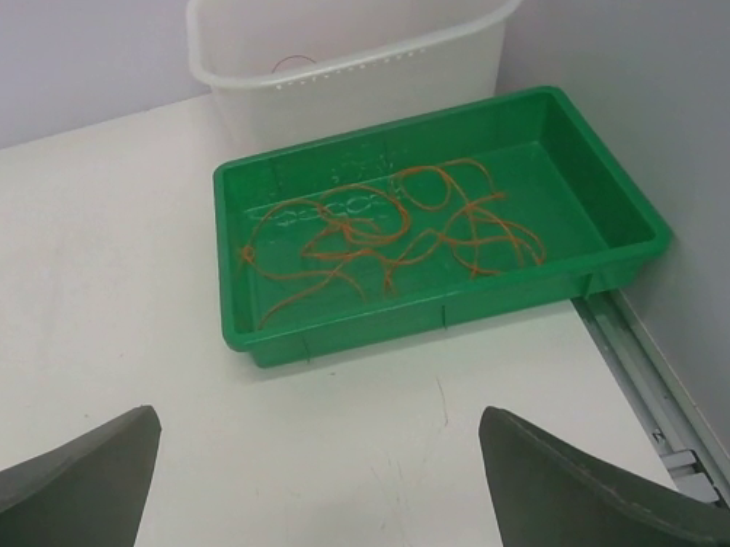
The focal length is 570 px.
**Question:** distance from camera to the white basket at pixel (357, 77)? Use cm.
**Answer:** 54.0 cm.

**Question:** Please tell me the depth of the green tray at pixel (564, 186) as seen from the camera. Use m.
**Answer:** I'd estimate 0.584 m.

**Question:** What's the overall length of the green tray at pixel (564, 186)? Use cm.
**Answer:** I make the green tray at pixel (564, 186) about 37.4 cm.

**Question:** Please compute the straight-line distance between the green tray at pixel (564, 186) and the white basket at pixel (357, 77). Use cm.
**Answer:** Roughly 24.1 cm.

